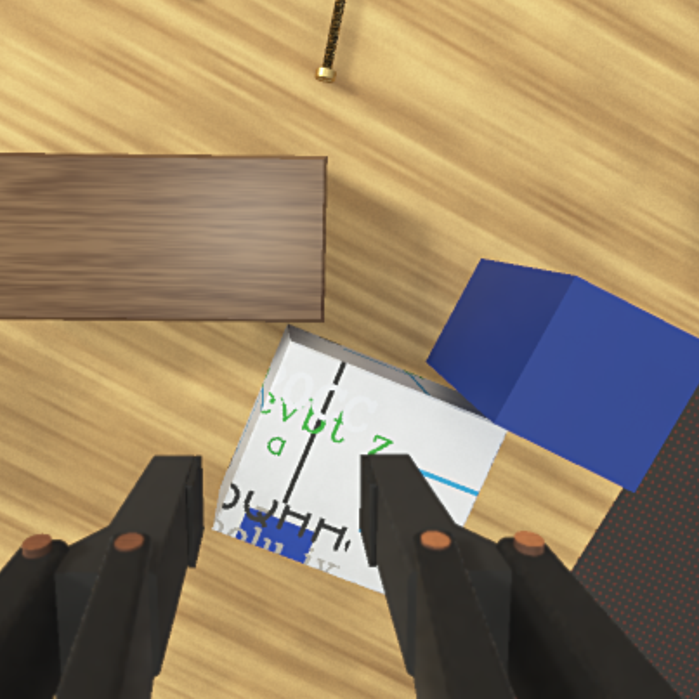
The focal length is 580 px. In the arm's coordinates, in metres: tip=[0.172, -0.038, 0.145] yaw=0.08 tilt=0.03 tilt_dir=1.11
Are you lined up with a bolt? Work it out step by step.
Bolt: at (332, 39)
Where the gripper would land: (277, 410)
Gap right in the image ≈ 0.020 m
Gap up in the image ≈ 0.128 m
Image right, in the arm's axes = (cos(yaw), sin(yaw)) = (cos(0.08), sin(0.08)) = (0.997, 0.080)
Image up, in the arm's axes = (-sin(yaw), cos(yaw)) = (-0.080, 0.997)
Move = gap right × image right + gap up × image up = 0.020 × (0.997, 0.080) + 0.128 × (-0.080, 0.997) = (0.010, 0.129) m
Target = tip + move = (0.172, -0.038) + (0.010, 0.129) = (0.182, 0.091) m
Distance to move = √(0.010² + 0.129²) = 0.129 m
Lined up (within 0.02 m)? 0.129 ≥ 0.02, so no
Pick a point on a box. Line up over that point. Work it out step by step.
Box: at (321, 446)
Where the gripper would land: (277, 410)
Gap right in the image ≈ 0.014 m
Gap up in the image ≈ -0.012 m
Image right, in the arm's axes = (cos(yaw), sin(yaw)) = (cos(0.08), sin(0.08)) = (0.997, 0.080)
Image up, in the arm's axes = (-sin(yaw), cos(yaw)) = (-0.080, 0.997)
Move = gap right × image right + gap up × image up = 0.014 × (0.997, 0.080) + (-0.012) × (-0.080, 0.997) = (0.015, -0.011) m
Target = tip + move = (0.172, -0.038) + (0.015, -0.011) = (0.187, -0.049) m
Distance to move = √(0.015² + (-0.011)²) = 0.019 m
Lined up before moving (within 0.02 m)? 0.019 < 0.02, so yes
